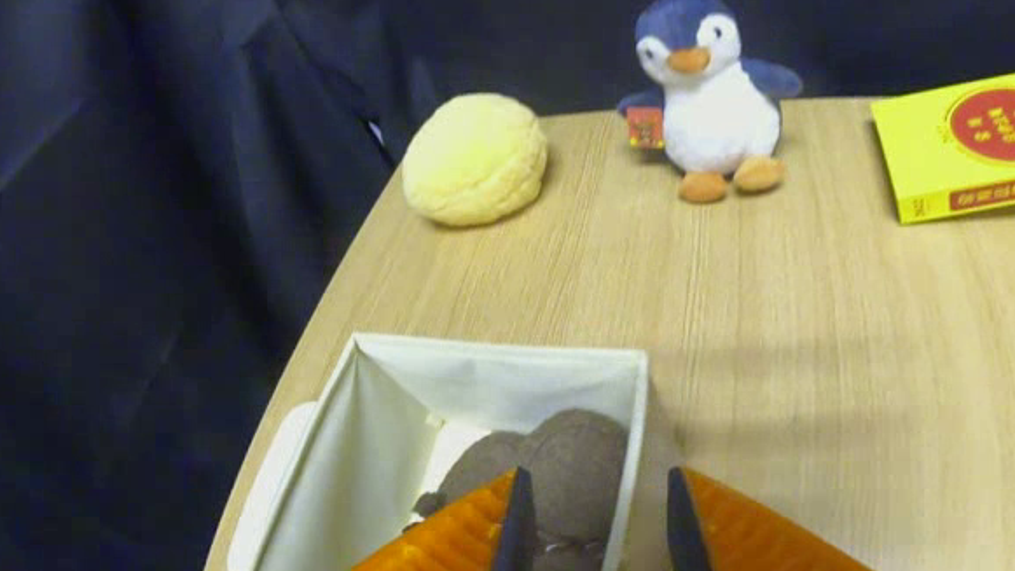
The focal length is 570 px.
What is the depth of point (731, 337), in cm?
45.0
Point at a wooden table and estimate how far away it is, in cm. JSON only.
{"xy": [942, 416], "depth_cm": 35.4}
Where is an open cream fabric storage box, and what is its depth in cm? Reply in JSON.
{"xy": [383, 416], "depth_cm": 36.2}
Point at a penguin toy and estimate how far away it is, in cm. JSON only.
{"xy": [706, 102], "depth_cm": 50.8}
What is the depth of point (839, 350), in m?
0.42
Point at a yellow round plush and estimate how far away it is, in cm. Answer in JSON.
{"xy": [476, 158], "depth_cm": 56.0}
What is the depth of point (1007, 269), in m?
0.41
